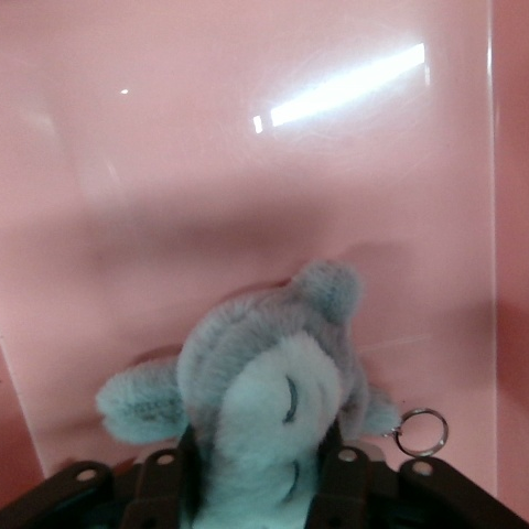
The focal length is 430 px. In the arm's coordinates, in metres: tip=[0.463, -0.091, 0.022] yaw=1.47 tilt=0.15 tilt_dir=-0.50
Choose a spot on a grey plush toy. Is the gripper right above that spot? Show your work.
Grey plush toy: at (271, 402)
Going straight down, the gripper lands at: (266, 421)
Offset right in the image: about 0.005 m
Offset up in the image: about 0.028 m
Image right, in the arm's axes = (cos(yaw), sin(yaw)) = (cos(1.47), sin(1.47)) = (0.101, 0.995)
Image up, in the arm's axes = (-sin(yaw), cos(yaw)) = (-0.995, 0.101)
Move = offset right * image right + offset up * image up = 0.005 * (0.101, 0.995) + 0.028 * (-0.995, 0.101) = (-0.027, 0.008) m
Goal = tip + move = (0.463, -0.091) + (-0.027, 0.008) = (0.436, -0.083) m
Length of the move = sqrt((-0.027)^2 + 0.008^2) = 0.028 m
Lined up (within 0.02 m)? 0.028 >= 0.02, so no
